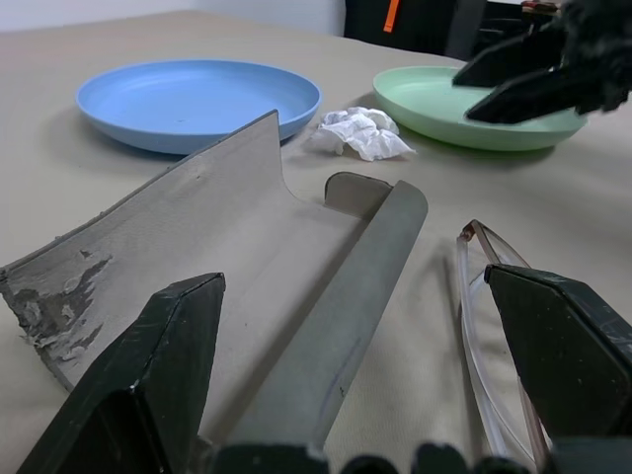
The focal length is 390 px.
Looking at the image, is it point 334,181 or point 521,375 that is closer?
point 521,375

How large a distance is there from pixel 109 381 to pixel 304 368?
0.060m

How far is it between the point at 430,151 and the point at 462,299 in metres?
0.170

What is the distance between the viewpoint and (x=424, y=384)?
14.2 centimetres

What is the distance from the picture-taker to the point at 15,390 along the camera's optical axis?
0.124 meters

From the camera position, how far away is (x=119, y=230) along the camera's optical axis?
0.123 m

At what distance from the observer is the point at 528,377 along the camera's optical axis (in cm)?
8.3

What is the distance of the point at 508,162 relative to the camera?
305mm

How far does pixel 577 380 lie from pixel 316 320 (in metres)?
0.070

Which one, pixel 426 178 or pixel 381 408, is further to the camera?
pixel 426 178

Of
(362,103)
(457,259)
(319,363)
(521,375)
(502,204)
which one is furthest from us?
(362,103)

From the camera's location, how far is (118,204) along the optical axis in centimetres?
12.0

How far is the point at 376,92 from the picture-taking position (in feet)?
1.117

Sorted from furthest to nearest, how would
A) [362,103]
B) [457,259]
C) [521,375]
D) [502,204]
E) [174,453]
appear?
1. [362,103]
2. [502,204]
3. [457,259]
4. [521,375]
5. [174,453]

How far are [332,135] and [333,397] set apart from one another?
0.681 feet

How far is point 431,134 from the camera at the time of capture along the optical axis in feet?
1.024

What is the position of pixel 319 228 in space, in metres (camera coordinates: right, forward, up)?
(0.002, 0.208, 0.006)

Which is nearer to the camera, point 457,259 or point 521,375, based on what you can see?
point 521,375

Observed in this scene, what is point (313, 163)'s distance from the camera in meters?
0.279

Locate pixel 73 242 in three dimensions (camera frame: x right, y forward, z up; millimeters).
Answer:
(-67, 106, -1)

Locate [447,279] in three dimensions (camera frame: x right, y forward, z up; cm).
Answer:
(6.4, 19.0, -2.0)

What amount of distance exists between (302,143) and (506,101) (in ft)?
0.475

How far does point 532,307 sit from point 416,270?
114 mm
